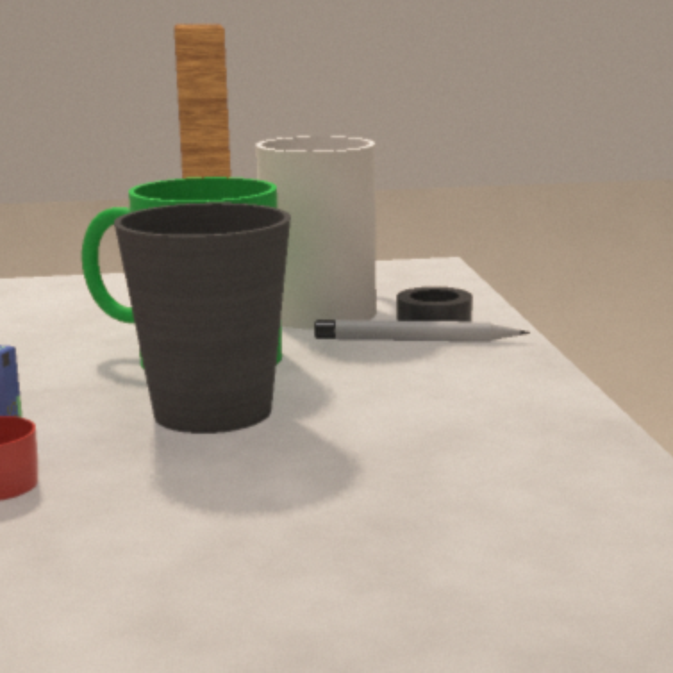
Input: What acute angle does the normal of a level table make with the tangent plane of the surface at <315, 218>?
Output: Roughly 0 degrees.
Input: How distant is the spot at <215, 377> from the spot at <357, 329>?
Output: Roughly 171 millimeters.
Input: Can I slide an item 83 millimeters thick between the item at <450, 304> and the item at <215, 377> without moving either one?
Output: Yes.
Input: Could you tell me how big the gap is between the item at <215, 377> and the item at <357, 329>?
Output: Roughly 102 millimeters.
